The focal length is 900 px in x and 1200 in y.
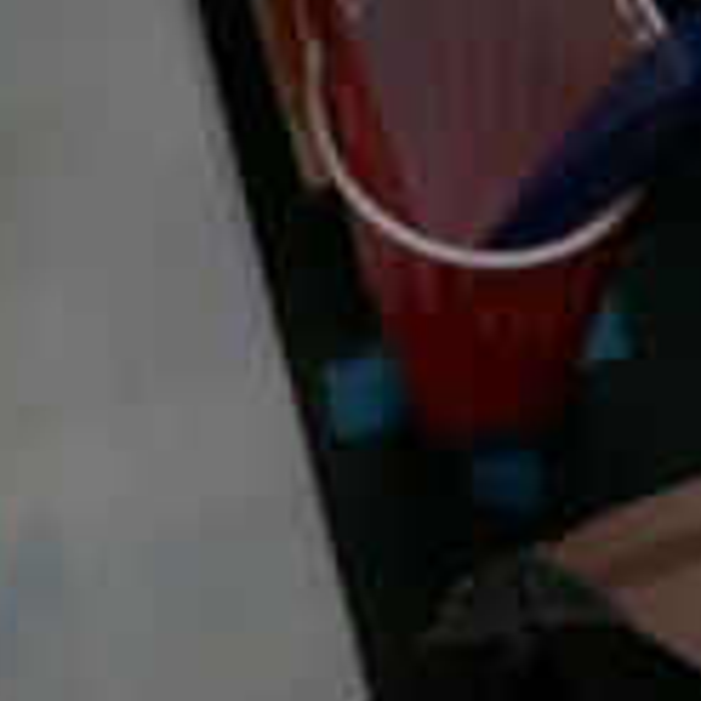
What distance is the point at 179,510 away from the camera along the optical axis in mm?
315

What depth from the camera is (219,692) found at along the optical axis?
0.29m

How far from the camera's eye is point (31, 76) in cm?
40.7

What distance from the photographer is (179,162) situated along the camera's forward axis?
383mm

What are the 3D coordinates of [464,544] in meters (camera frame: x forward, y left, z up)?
(0.303, -0.039, -0.050)

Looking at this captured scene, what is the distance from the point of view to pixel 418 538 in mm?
306

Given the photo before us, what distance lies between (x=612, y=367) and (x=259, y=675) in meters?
0.15

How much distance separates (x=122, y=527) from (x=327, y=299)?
10.0 cm

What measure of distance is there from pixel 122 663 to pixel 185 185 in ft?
0.49

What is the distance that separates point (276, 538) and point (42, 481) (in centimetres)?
8.3

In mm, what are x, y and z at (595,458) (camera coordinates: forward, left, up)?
(309, -87, -28)

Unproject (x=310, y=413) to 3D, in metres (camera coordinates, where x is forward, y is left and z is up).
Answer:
(0.332, 0.014, -0.018)

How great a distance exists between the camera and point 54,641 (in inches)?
11.74

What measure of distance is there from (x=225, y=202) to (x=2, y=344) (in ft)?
0.30

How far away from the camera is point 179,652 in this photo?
29.3 centimetres

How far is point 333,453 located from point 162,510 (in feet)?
0.20

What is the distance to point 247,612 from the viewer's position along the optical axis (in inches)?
11.68

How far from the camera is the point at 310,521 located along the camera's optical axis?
1.017 ft
